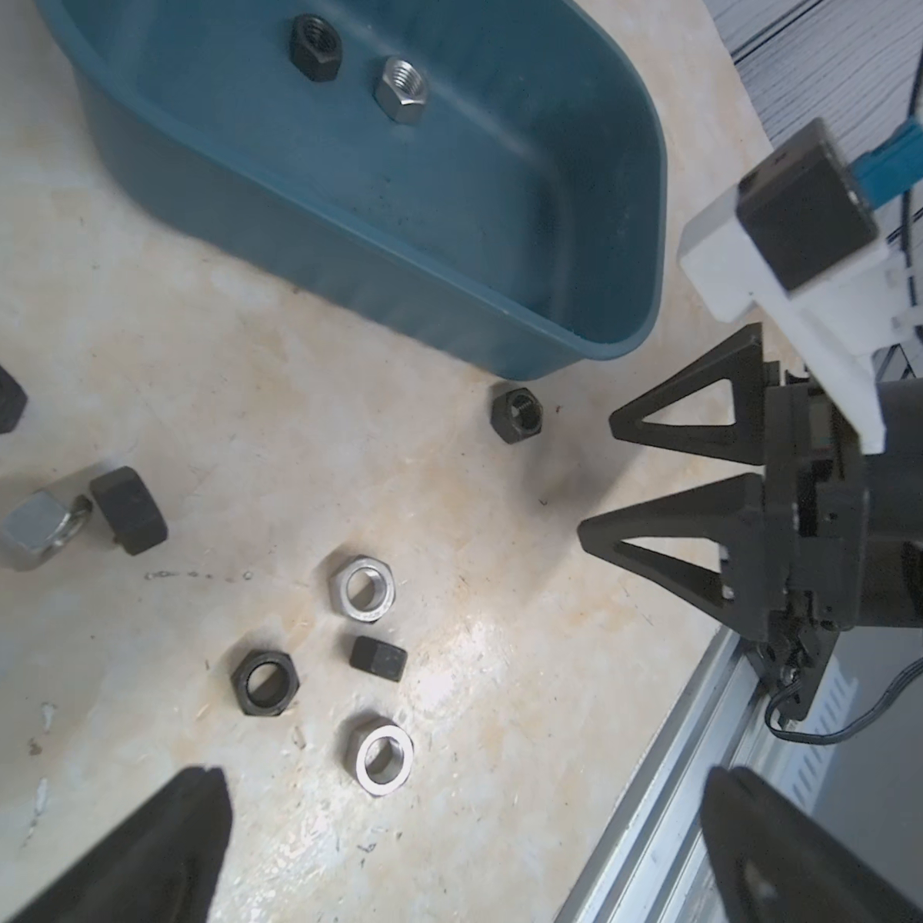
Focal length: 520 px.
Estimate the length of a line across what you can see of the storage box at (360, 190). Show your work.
True size: about 22.8 cm
Endpoints: (123, 190), (664, 190)
Apparent size = 664 - 123 = 541 px
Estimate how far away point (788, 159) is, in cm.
13.9
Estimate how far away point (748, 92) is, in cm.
50.1
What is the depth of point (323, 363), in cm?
22.0
